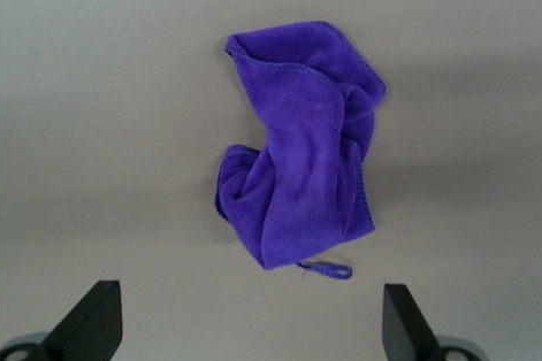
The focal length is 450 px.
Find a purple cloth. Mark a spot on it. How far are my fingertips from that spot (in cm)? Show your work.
Where the fingertips would meet: pixel (256, 292), depth ≈ 16.4 cm
Purple cloth: pixel (291, 198), depth ≈ 29.7 cm
Ahead = object depth − fingertip depth = 29.7 − 16.4 = 13.3 cm
Right of the fingertips ≈ 1.5 cm
Down from the fingertips ≈ -1.5 cm
Distance = √(ahead² + right² + down²) = √(13.3² + 1.5² + (-1.5)²) = 13.5 cm
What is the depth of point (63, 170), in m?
0.350
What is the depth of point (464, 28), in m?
0.322
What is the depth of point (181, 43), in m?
0.324
